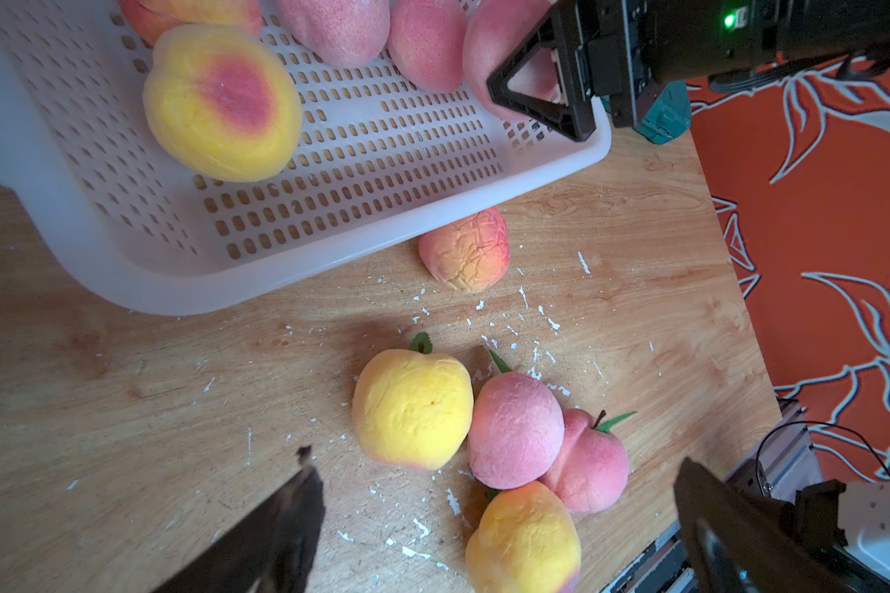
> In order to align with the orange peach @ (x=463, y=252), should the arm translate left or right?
left
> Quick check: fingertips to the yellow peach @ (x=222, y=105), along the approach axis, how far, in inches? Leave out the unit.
5.4
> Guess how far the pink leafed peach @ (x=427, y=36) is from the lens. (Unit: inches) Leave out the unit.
10.9
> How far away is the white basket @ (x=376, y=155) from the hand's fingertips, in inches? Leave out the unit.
10.6
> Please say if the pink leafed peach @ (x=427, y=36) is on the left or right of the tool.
left
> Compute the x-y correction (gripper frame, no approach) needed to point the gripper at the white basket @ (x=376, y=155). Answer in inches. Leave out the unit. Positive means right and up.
-3.7, 2.2
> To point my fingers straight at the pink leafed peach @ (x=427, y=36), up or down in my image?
up
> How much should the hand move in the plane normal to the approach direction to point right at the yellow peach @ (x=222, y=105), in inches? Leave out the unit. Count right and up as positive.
-5.4, 3.5
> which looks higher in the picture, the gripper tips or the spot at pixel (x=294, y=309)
the spot at pixel (x=294, y=309)
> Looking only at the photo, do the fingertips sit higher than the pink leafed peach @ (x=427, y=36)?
no
